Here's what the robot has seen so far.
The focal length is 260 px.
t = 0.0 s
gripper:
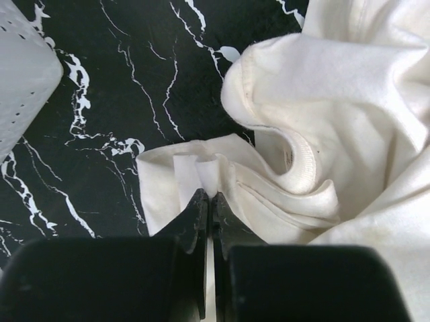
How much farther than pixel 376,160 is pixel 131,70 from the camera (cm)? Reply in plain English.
Relative to the camera, pixel 131,70 is deeper than pixel 376,160 by 5.9 cm.
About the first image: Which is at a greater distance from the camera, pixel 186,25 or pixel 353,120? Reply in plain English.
From the camera's viewpoint, the farther of pixel 186,25 and pixel 353,120 is pixel 186,25.
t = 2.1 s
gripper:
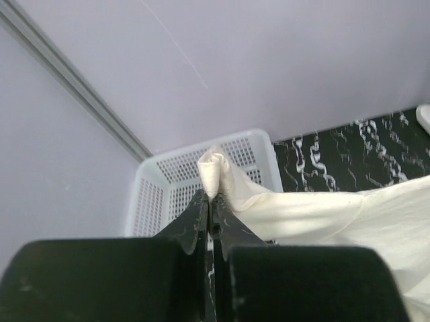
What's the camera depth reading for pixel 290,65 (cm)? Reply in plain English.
Pixel 290,65 is at a depth of 51.7 cm.
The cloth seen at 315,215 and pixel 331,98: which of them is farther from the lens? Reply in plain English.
Given the cloth seen at 315,215 and pixel 331,98, the farther one from the lens is pixel 331,98.
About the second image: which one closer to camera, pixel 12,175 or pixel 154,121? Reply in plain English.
Out of pixel 12,175 and pixel 154,121, closest to the camera is pixel 12,175.
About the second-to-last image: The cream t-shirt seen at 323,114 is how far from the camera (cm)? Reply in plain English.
The image puts the cream t-shirt seen at 323,114 at a depth of 14.3 cm.
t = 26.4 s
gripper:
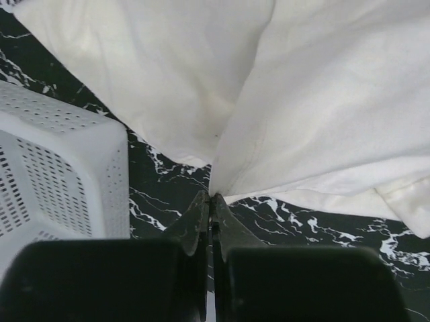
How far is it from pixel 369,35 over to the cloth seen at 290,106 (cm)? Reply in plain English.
Going straight from pixel 369,35 to the cloth seen at 290,106 covers 6.6 cm.
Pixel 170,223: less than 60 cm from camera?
Yes
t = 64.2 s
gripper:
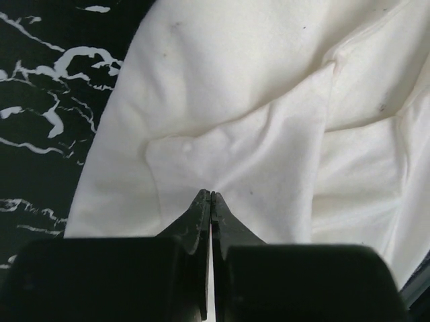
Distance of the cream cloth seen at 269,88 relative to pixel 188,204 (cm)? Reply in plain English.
Pixel 188,204 and the cream cloth seen at 269,88 are 7.9 cm apart.
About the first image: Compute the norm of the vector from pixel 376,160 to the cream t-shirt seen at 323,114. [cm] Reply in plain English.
The 3D distance between pixel 376,160 and the cream t-shirt seen at 323,114 comes to 3.6 cm.
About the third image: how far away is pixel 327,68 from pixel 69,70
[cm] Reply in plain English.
The actual distance between pixel 69,70 and pixel 327,68 is close to 23.7 cm.
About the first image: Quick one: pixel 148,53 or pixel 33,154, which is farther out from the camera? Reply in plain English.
Of the pair pixel 33,154 and pixel 148,53, the one farther out is pixel 33,154.
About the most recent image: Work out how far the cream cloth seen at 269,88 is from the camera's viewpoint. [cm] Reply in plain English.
Along the camera's viewing axis, the cream cloth seen at 269,88 is 12.7 cm out.
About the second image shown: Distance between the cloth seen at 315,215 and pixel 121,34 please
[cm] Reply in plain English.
Between the cloth seen at 315,215 and pixel 121,34, the distance is 44.9 cm.
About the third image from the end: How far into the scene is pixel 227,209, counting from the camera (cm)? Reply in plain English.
Pixel 227,209 is at a depth of 11.2 cm.
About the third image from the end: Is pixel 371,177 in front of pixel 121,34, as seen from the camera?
No
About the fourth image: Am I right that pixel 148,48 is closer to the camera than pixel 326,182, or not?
Yes
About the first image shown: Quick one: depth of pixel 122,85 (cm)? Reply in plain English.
Pixel 122,85 lies at roughly 19.7 cm from the camera.
